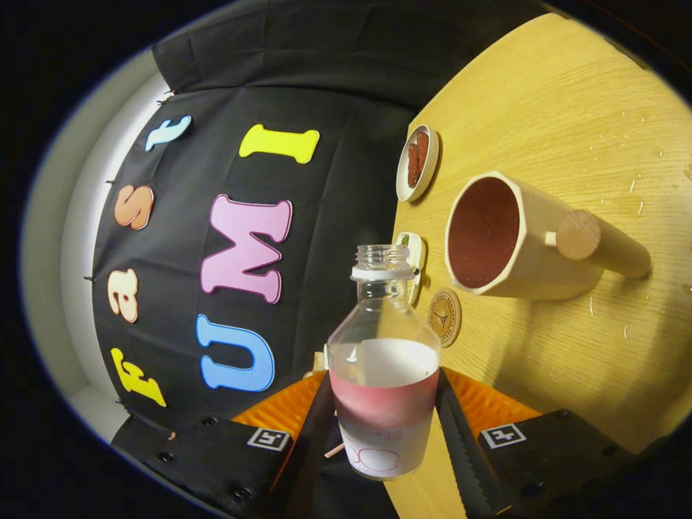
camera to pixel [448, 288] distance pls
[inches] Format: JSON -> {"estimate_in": 14.0}
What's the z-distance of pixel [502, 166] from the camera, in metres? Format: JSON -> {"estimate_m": 0.271}
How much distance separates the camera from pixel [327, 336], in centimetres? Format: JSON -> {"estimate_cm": 75.2}
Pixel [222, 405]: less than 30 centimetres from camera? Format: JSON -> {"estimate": false}
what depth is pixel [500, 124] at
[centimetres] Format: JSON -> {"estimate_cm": 27.5}
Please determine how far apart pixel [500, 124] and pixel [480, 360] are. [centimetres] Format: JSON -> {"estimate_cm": 39.3}
